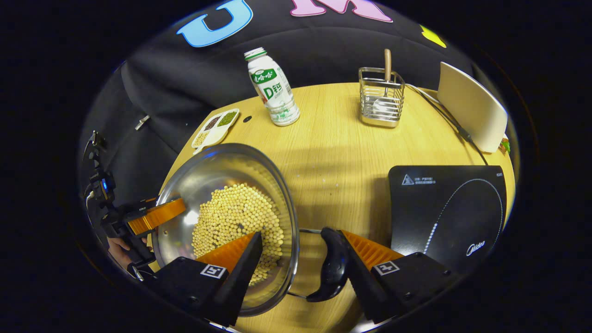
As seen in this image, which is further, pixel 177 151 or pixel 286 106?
pixel 177 151

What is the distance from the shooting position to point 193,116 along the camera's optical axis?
57.7 centimetres

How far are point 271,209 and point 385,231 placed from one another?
149 millimetres

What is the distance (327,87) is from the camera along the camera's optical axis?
0.369m

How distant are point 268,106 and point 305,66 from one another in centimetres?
32.2

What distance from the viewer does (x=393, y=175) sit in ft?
0.434

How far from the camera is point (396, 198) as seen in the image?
11.9cm

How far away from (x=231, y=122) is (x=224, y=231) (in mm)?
312

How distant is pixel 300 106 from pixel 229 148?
0.231 metres

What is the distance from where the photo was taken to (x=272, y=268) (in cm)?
13.9

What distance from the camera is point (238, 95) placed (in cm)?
51.8

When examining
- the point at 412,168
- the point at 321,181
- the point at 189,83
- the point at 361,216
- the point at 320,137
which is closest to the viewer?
the point at 412,168

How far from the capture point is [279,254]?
0.489 ft

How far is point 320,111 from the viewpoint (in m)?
0.303

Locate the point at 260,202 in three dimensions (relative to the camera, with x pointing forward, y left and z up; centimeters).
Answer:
(19.7, 5.0, -5.0)

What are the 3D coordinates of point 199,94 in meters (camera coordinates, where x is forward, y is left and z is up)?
(0.478, 0.439, 0.390)

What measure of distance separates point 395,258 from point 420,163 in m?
0.182

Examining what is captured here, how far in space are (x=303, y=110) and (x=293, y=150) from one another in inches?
5.37

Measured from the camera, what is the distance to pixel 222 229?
190mm

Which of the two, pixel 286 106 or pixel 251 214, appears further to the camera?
pixel 286 106

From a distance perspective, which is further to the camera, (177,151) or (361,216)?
(177,151)

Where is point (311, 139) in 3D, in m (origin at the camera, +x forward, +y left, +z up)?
(0.260, -0.028, 0.063)

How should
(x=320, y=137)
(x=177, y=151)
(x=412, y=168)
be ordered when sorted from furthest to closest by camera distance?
1. (x=177, y=151)
2. (x=320, y=137)
3. (x=412, y=168)
